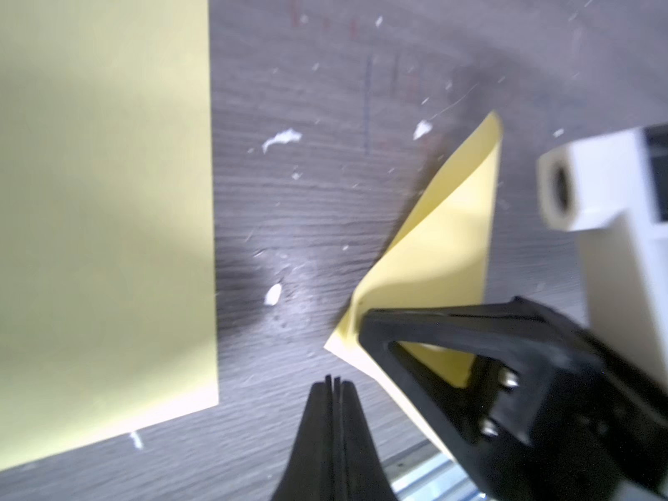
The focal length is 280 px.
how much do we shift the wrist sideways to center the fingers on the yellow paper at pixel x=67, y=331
left: 8.1 cm
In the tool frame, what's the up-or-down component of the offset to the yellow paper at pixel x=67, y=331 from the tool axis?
up: 2.5 cm
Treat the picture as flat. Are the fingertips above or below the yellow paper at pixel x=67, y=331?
below
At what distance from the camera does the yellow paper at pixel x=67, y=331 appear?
about 8.9 cm
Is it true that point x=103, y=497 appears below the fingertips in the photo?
yes
